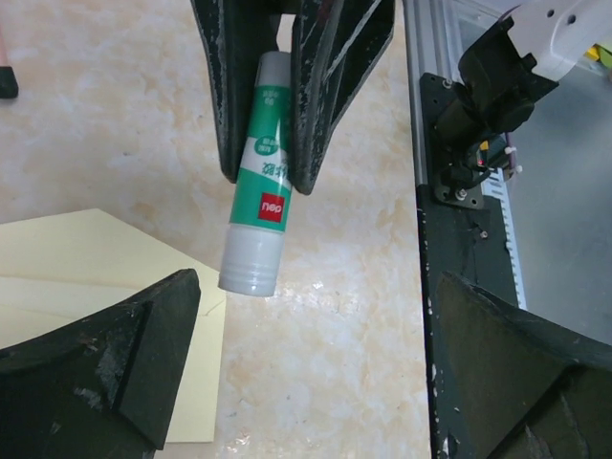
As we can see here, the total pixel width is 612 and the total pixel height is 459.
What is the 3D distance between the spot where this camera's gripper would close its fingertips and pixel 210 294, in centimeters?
21.8

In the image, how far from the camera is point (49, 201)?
33.8cm

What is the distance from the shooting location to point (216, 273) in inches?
14.06

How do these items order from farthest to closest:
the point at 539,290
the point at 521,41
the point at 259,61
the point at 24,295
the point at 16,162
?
the point at 539,290 > the point at 521,41 > the point at 16,162 > the point at 24,295 > the point at 259,61

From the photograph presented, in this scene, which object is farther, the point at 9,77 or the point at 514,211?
the point at 514,211

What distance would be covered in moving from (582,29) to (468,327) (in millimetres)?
361

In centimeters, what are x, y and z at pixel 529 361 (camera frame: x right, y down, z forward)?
(4.5, 2.7, 8.2)

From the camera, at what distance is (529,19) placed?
374 mm

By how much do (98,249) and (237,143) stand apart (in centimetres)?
24.1

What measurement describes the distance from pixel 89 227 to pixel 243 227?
9.78 inches

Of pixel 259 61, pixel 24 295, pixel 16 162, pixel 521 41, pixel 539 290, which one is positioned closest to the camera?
pixel 259 61

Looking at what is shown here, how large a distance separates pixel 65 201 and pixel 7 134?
7.5 centimetres

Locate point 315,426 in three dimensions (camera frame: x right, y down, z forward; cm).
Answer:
(0.7, 16.0, 33.4)

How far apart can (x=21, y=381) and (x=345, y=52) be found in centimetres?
12.3

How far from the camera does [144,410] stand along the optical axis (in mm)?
105

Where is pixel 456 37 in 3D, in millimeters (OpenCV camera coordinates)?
(230, -293, 622)

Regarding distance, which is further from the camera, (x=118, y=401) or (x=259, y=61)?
(x=259, y=61)

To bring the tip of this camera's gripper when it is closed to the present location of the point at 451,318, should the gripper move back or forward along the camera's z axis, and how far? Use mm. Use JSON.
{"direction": "back", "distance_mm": 19}

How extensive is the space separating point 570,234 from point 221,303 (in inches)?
18.01

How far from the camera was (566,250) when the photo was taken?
0.515m

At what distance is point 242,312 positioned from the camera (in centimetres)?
35.2

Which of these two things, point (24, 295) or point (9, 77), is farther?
point (9, 77)

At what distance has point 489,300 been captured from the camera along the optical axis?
0.361ft

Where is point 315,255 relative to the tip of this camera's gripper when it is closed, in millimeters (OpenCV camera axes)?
(6, 6, 248)

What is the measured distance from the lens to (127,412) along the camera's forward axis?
9.6 centimetres

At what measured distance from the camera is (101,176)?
1.175 feet

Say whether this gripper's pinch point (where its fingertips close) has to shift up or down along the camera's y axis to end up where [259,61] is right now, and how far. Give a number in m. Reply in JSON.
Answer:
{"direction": "up", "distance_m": 0.079}
